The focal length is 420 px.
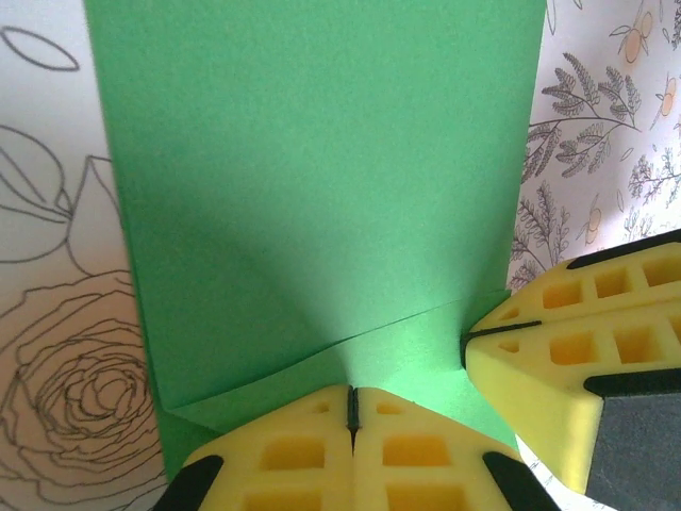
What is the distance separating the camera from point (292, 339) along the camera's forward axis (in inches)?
3.23

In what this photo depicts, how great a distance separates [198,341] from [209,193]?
2.5 cm

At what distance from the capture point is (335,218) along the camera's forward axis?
0.266 ft

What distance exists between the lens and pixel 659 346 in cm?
8.4

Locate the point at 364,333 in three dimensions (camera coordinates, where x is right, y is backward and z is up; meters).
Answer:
(0.005, -0.094, -0.018)

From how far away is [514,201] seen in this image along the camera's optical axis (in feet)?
0.388

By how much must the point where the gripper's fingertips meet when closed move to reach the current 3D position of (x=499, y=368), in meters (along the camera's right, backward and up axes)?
(0.037, -0.011, 0.006)

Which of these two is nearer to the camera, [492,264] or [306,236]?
[306,236]

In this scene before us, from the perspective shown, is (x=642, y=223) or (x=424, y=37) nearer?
(x=424, y=37)

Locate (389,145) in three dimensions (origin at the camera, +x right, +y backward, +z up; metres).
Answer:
(0.009, -0.085, 0.023)

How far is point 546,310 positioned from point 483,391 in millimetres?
28

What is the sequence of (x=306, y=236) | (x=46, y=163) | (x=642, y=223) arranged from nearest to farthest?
(x=46, y=163), (x=306, y=236), (x=642, y=223)

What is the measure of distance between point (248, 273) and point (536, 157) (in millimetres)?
93

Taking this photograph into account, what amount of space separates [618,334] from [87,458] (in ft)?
0.349

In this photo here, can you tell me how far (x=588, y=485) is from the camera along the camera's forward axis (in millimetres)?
94

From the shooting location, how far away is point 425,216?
3.80 inches

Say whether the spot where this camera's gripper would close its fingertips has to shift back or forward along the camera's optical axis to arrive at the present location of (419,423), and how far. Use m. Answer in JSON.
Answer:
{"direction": "back", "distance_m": 0.021}

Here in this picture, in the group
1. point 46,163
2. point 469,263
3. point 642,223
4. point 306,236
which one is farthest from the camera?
point 642,223

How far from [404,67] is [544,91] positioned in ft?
0.180

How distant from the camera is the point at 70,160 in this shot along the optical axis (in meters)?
0.053

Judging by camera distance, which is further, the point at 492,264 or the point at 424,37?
the point at 492,264

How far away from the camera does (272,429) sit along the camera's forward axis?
0.071 metres

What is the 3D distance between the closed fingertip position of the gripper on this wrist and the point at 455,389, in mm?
43

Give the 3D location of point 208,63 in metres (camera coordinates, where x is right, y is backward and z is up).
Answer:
(-0.020, -0.061, 0.028)

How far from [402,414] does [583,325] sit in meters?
0.053

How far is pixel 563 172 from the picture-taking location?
132mm

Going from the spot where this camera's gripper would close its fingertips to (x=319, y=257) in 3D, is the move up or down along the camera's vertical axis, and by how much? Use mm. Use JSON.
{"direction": "up", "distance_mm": 34}
